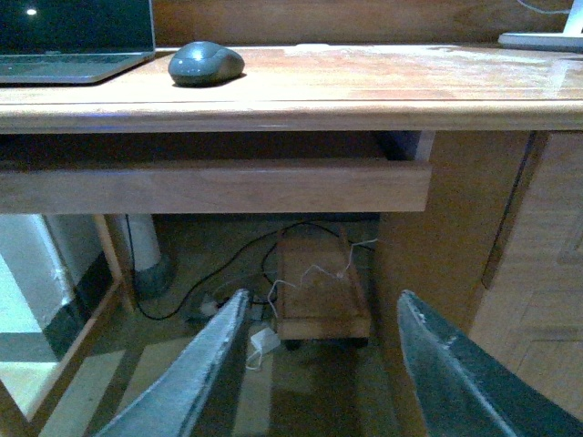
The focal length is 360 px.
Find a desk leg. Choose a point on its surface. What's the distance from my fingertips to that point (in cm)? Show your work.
Where the fingertips would meet: pixel (320, 304), depth ~ 10.0 cm
Desk leg: pixel (118, 257), depth ~ 118.1 cm
Ahead = object depth - fingertip depth = 118.1 - 10.0 = 108.1 cm
Right of the fingertips ~ -57.3 cm
Down from the fingertips ~ 9.0 cm
Straight-line distance = sqrt(ahead**2 + right**2 + down**2) = sqrt(108.1**2 + (-57.3)**2 + 9.0**2) = 122.7 cm
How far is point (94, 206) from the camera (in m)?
0.36
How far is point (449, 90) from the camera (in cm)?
34.2
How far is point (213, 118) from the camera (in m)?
0.31
